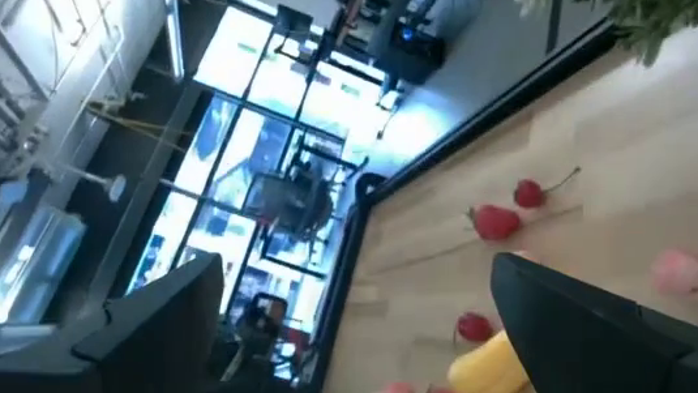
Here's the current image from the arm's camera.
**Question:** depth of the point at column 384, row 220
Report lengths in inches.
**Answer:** 28.9 in.

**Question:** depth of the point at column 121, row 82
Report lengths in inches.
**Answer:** 143.4 in.

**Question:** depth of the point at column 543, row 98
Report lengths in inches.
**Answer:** 15.8 in.

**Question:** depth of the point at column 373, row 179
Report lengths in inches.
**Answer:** 33.5 in.

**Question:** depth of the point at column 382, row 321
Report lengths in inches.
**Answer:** 22.7 in.

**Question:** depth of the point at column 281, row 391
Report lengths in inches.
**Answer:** 27.5 in.

